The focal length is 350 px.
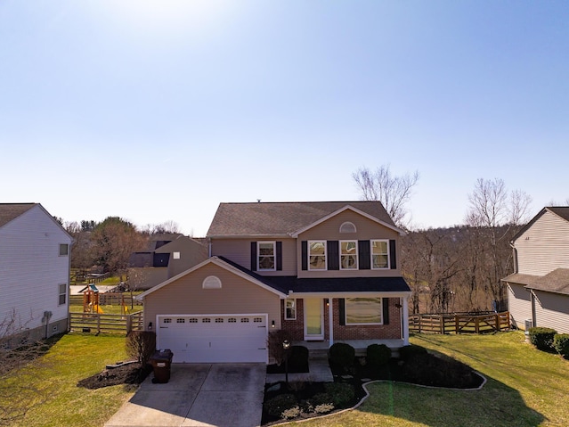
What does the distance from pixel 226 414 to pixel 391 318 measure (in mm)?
9565

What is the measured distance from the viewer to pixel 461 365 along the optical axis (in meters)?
13.8

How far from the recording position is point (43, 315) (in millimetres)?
19697

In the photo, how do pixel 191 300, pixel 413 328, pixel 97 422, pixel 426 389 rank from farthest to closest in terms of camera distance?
pixel 413 328, pixel 191 300, pixel 426 389, pixel 97 422

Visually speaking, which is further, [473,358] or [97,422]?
[473,358]

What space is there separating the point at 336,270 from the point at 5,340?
15427 millimetres

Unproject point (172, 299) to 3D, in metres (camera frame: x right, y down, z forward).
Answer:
(-4.84, 3.70, 15.21)

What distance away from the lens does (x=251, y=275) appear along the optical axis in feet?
54.5

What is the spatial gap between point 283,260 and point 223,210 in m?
5.19

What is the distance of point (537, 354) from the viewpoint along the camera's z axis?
17948 millimetres

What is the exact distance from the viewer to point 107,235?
6015 cm

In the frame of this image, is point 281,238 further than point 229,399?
Yes

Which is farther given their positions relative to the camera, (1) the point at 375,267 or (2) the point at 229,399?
(1) the point at 375,267

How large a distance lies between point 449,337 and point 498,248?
18531 mm

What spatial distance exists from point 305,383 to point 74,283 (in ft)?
159

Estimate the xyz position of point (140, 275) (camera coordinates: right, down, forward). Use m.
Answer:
(-15.88, 6.80, 38.82)

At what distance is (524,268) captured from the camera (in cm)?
2374

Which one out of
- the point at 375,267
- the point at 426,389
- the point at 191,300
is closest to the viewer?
the point at 426,389

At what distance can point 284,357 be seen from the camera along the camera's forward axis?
14.2 m

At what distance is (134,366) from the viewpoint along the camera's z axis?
14.0 meters

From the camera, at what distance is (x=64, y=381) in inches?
512

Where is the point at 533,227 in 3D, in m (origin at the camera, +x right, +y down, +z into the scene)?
(16.06, 0.94, 22.74)

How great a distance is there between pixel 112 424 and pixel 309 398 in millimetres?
5888
